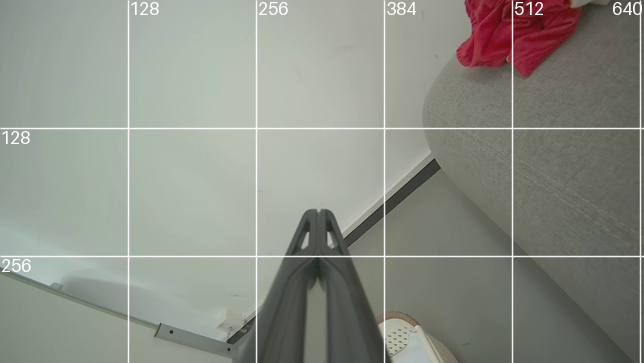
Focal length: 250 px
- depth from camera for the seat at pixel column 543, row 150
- 195 millimetres
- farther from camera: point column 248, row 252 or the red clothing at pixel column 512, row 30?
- point column 248, row 252
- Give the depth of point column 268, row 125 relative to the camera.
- 631 millimetres
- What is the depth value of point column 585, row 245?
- 169 millimetres
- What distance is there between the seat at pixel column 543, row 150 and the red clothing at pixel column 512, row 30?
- 114 millimetres
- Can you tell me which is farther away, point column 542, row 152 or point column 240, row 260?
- point column 240, row 260
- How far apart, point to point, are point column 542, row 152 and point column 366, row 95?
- 475 millimetres
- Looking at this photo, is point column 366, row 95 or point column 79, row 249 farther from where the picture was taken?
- point column 79, row 249
